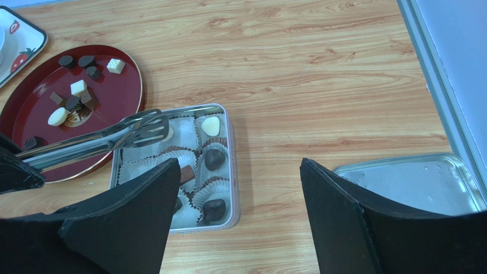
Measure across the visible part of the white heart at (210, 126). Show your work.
Real size ≈ 3.3 cm
Opposite edges: (210, 117), (210, 136)
Size in pixels = 136 - 117 = 19 px
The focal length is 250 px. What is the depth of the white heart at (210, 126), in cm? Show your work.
Depth = focal length · real size / size in pixels = 250 · 3.3 / 19 = 43.4 cm
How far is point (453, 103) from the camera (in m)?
0.427
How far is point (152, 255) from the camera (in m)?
0.105
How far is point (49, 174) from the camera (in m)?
0.439
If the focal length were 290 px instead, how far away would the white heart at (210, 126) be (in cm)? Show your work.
Depth = focal length · real size / size in pixels = 290 · 3.3 / 19 = 50.4 cm
